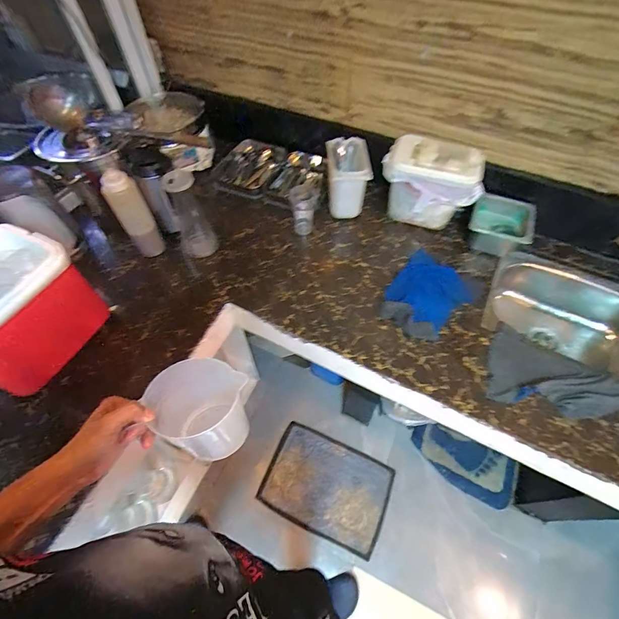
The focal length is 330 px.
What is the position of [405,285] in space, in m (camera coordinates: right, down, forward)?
(0.275, -0.070, 0.952)

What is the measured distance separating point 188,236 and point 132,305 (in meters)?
0.272

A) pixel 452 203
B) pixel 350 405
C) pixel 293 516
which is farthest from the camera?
pixel 350 405

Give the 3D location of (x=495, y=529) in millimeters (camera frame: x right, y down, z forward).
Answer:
(702, 828, 1247)

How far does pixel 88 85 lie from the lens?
1.368 metres

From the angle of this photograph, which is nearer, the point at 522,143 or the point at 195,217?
the point at 522,143

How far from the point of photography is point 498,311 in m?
1.063

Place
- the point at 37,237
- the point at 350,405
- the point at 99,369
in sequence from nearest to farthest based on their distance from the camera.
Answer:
the point at 37,237
the point at 99,369
the point at 350,405

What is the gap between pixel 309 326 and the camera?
0.883 m

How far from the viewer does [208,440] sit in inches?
22.37

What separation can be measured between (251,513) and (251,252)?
0.995 meters

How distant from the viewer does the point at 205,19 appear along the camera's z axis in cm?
101.6

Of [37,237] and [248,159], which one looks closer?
[37,237]

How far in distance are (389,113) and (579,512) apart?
152.0 cm

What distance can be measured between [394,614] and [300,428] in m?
0.701

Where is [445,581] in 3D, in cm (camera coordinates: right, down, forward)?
(48.8, 97.8, 118.9)

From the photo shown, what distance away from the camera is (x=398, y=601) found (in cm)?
116.0

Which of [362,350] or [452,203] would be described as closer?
[362,350]

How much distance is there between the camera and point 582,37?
713 mm

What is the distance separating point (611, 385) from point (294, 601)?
0.840 m

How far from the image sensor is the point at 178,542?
1.182 feet

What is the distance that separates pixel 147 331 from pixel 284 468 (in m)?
0.831

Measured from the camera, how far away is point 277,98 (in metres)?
1.151
